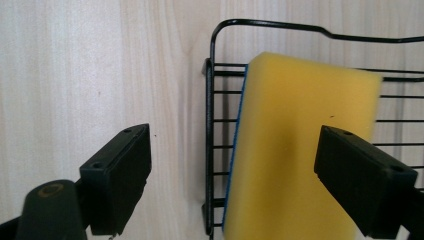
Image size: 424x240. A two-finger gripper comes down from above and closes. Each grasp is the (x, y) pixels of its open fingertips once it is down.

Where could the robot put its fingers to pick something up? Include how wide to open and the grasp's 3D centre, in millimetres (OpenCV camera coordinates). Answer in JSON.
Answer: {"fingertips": [[190, 65], [224, 72]], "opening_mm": 26, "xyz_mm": [-3, -38, 163]}

